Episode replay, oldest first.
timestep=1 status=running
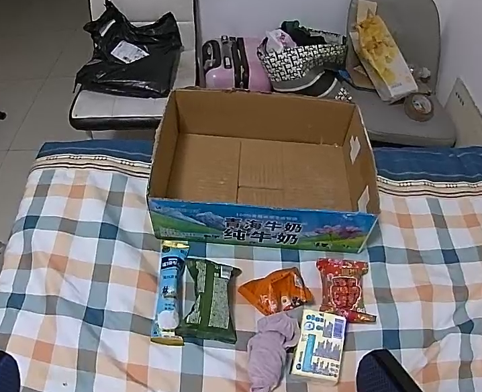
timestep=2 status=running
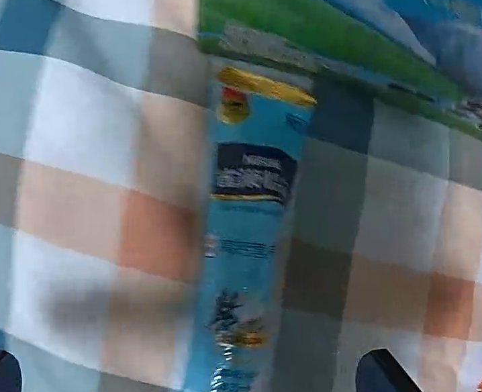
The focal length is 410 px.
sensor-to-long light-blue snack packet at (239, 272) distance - 15 centimeters.
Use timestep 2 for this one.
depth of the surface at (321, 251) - 16 centimeters.
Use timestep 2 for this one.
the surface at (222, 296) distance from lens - 15 centimeters.
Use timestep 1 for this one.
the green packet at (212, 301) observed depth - 54 centimeters.
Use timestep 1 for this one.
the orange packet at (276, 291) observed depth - 57 centimeters.
